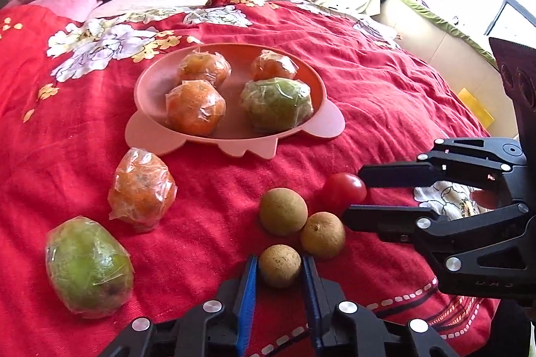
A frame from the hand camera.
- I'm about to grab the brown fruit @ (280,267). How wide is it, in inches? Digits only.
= 0.8
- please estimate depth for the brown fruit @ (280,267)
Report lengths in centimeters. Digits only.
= 10.9
